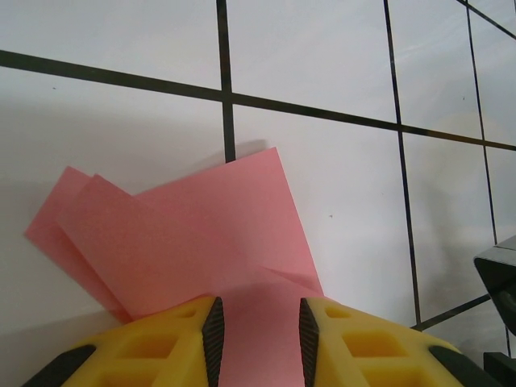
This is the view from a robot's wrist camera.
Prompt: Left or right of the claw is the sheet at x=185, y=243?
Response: left

